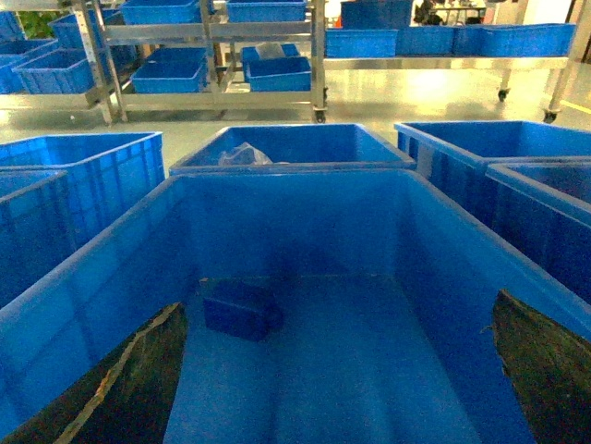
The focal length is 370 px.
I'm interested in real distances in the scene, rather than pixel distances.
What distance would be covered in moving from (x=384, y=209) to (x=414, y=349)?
0.187 m

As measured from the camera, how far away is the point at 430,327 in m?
0.402

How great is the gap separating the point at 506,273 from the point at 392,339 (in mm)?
190

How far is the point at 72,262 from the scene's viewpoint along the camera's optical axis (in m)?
0.259

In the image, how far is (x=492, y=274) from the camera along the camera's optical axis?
10.74 inches

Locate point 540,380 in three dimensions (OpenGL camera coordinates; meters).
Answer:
(0.053, -0.033, -0.082)

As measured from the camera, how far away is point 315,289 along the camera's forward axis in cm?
50.9

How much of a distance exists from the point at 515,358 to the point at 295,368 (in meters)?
0.322

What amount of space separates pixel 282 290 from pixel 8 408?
337mm

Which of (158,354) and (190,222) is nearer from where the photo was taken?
(158,354)

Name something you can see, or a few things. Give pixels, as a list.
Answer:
- large blue bin (306,208)

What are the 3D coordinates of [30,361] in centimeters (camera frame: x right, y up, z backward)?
(-15.5, -7.5, -20.9)

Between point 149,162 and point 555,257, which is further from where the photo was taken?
point 149,162

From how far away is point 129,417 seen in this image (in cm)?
7.2

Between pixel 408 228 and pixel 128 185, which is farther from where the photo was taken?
pixel 128 185

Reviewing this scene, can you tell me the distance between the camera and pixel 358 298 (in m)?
0.486

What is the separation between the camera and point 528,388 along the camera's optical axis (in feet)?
0.281

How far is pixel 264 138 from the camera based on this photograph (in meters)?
0.930
